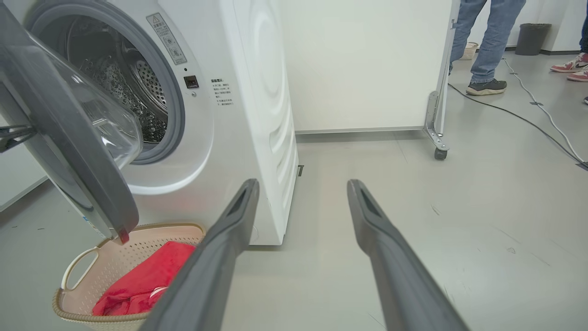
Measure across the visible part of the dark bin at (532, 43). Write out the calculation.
True span ≈ 26.9 cm
Opposite edges: (530, 55), (536, 23)
Apparent span = √((536 − 530)² + (55 − 23)²) = 33 px
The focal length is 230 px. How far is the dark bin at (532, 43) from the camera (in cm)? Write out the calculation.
Distance = focal length × true span / apparent span = 230 × 26.9 / 33 = 187.5 cm
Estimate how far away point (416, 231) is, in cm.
62.1
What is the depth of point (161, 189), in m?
0.519
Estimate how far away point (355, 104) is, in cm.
94.9
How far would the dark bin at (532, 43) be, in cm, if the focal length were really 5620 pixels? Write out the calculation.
Distance = focal length × true span / apparent span = 5620 × 26.9 / 33 = 4581.2 cm
